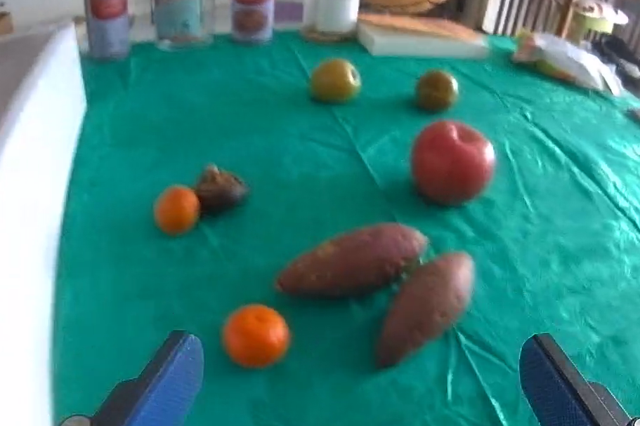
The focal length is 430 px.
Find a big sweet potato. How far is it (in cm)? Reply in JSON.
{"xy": [362, 261], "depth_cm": 24.5}
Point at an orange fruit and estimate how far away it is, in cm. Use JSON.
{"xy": [256, 334], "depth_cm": 20.8}
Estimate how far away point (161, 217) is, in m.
0.27
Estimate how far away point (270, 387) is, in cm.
21.0
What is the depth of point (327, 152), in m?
0.38
